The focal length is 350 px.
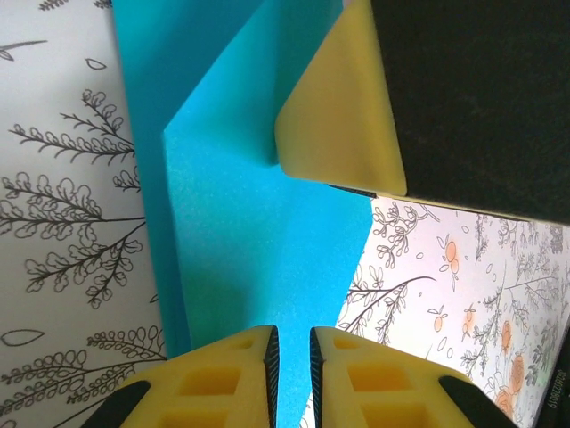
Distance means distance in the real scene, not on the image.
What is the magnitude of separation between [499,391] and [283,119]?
0.254 meters

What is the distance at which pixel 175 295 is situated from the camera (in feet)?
0.309

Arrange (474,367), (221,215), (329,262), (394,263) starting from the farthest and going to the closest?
(474,367) > (394,263) > (329,262) > (221,215)

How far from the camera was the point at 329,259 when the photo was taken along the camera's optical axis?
133 mm

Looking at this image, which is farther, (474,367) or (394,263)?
(474,367)

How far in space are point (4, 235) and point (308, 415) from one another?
109mm

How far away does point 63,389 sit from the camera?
0.077 meters

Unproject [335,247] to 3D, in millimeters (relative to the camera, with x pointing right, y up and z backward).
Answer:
(18, -13, -135)

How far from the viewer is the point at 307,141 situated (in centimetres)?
8.6

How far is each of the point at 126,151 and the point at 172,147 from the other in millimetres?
12

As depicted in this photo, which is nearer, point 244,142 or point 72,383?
point 72,383

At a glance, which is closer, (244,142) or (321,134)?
(321,134)

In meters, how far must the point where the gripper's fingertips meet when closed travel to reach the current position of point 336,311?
0.044

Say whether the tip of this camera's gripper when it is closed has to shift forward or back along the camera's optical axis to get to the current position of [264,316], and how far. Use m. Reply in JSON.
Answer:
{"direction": "forward", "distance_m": 0.018}

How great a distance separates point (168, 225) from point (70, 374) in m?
0.041

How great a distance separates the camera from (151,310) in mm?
91

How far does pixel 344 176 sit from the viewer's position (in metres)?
0.070

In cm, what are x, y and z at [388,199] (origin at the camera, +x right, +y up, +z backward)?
(4.7, 0.7, -16.3)

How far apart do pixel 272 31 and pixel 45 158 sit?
0.081 meters

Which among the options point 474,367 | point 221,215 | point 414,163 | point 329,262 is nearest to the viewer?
point 414,163

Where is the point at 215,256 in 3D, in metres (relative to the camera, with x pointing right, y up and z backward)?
(-0.021, -0.012, -0.101)

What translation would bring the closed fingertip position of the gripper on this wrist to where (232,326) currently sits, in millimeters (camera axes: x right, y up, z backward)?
(-18, 1, -11)

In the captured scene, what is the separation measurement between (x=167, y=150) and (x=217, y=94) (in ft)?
0.080

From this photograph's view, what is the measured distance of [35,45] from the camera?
7.7 centimetres

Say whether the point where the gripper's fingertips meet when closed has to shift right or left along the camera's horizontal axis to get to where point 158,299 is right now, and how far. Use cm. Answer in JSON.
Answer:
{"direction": "left", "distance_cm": 3.6}

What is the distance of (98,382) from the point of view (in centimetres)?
8.2

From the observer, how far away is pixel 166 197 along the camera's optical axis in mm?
93
